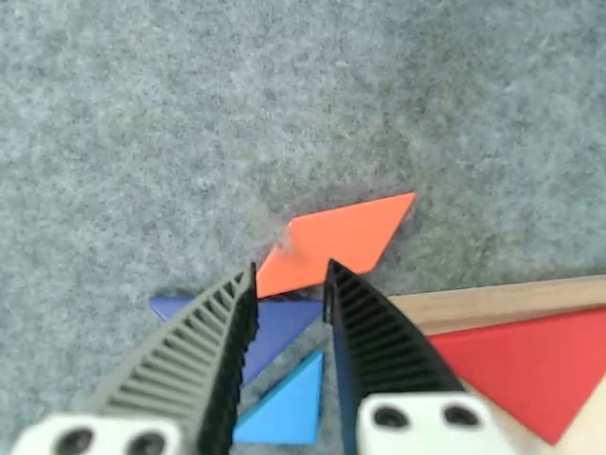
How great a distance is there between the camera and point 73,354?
158mm

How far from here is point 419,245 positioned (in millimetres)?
170

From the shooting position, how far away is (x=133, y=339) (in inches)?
6.30

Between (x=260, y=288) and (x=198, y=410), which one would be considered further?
(x=260, y=288)

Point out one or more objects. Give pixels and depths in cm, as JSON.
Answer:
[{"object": "light blue triangle", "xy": [285, 412], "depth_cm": 15.6}, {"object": "dark blue triangle", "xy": [279, 327], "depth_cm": 15.4}, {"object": "orange parallelogram", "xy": [340, 232], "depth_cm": 15.7}]

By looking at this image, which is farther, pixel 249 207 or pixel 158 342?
pixel 249 207

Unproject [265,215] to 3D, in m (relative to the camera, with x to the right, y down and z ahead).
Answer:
(-0.014, -0.005, 0.163)

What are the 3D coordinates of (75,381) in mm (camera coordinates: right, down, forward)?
(-83, 57, 159)

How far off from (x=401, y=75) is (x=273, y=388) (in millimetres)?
131

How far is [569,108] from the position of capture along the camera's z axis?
176 millimetres

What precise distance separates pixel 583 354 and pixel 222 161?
0.159 meters

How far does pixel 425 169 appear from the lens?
170 mm

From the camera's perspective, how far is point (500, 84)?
0.566 feet

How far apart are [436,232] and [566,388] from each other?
0.078 metres

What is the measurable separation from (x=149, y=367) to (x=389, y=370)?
0.050 m

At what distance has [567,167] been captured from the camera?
176 mm

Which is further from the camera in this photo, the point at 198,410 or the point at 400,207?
the point at 400,207

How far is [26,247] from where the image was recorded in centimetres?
15.4
